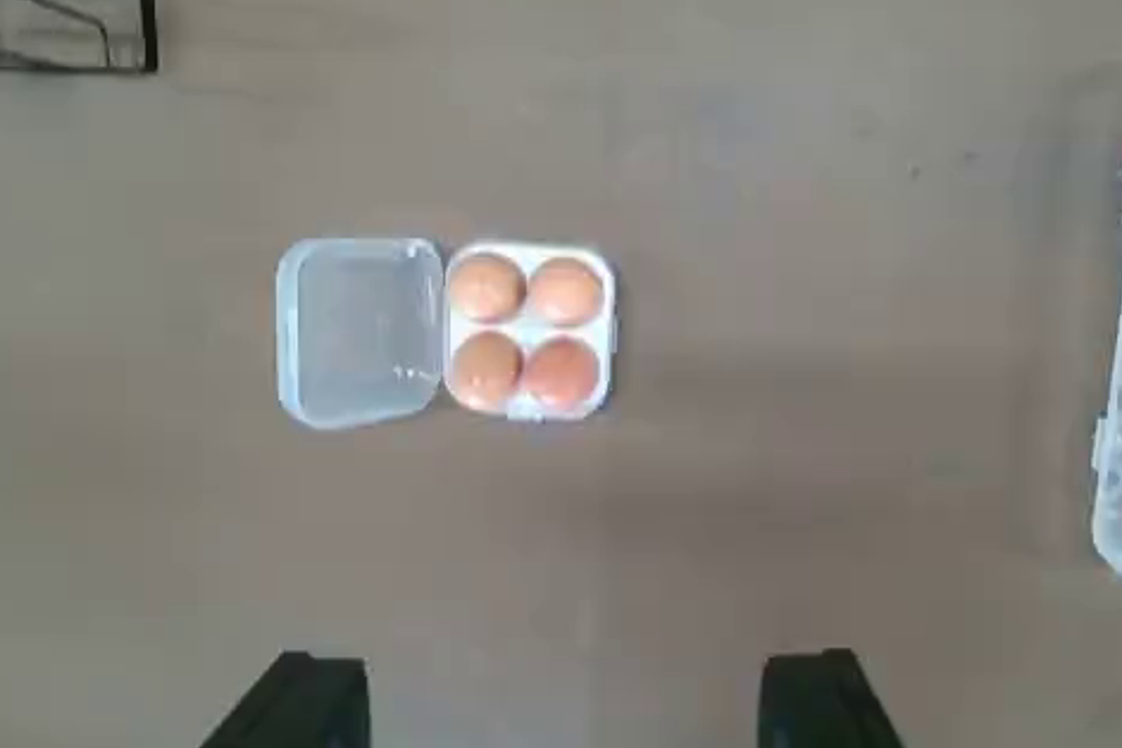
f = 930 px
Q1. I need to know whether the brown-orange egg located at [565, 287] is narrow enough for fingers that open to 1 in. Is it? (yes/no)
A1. No.

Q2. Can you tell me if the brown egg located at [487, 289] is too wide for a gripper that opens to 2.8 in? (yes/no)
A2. No.

